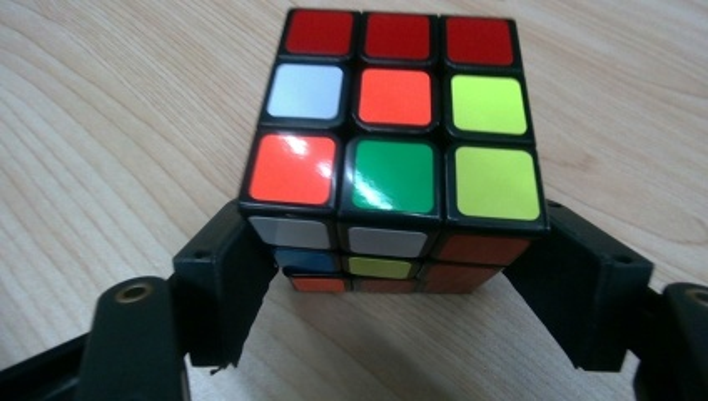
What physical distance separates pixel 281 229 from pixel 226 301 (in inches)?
0.64

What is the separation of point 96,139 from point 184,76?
43 millimetres

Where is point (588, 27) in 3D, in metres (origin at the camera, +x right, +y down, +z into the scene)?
(0.107, -0.079, 0.164)

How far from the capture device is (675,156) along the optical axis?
133 millimetres

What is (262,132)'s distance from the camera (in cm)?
6.5

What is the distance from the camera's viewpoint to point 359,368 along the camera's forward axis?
0.104 m

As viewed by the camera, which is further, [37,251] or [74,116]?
[74,116]

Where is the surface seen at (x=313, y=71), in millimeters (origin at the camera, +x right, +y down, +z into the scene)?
(-8, -25, 71)

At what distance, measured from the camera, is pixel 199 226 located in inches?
4.90

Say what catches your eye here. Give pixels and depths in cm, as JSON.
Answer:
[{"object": "worktop", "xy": [107, 126], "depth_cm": 14.5}, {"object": "cube", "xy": [393, 141], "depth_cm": 6.4}]

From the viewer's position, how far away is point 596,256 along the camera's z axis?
0.062 metres

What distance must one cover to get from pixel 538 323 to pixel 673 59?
0.134 metres

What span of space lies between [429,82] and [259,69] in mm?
109

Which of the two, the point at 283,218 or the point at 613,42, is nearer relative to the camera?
the point at 283,218

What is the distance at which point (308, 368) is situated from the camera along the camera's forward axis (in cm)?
10.4

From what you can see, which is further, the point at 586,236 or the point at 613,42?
the point at 613,42

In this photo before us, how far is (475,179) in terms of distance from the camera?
0.061m

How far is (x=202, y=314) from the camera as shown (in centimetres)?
6.4
